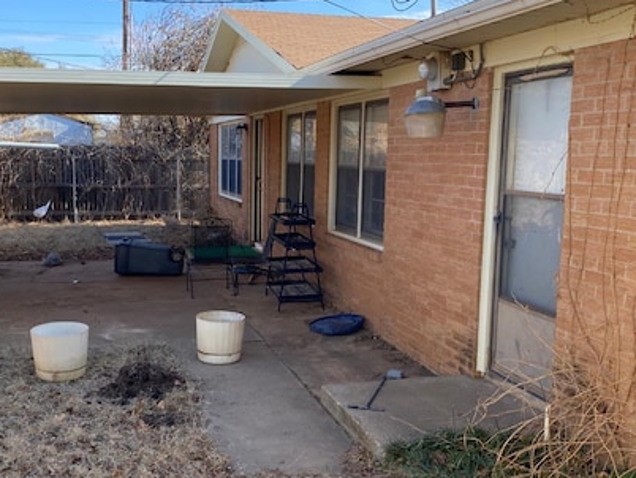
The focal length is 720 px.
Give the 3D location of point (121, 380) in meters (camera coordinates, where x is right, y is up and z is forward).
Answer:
(-1.52, -1.09, 5.47)

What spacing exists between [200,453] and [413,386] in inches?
65.2

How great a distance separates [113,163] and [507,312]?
14.4 m

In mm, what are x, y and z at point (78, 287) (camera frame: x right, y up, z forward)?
(-3276, -659, 9695)

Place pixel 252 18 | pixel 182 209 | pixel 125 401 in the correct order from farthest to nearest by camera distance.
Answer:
1. pixel 182 209
2. pixel 252 18
3. pixel 125 401

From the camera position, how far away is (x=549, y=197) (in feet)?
15.4

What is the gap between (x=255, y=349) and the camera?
6.70 metres

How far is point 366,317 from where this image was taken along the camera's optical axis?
24.3ft

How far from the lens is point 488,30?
4.77 meters

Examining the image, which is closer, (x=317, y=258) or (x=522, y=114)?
(x=522, y=114)

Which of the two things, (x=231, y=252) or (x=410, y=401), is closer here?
(x=410, y=401)

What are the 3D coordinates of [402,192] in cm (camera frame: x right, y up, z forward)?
(74, 41, 650)

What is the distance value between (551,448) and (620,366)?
0.57 meters

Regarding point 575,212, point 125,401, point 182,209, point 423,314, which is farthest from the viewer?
point 182,209

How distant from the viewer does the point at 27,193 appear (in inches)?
671

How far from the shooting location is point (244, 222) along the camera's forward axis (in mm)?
12855

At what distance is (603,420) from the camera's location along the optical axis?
381 cm

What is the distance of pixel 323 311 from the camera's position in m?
8.38

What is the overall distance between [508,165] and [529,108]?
16.0 inches

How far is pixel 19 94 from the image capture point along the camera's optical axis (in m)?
7.99

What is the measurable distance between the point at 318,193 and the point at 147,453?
494 cm

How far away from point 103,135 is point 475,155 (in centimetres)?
2382

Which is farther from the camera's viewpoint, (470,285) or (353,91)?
(353,91)
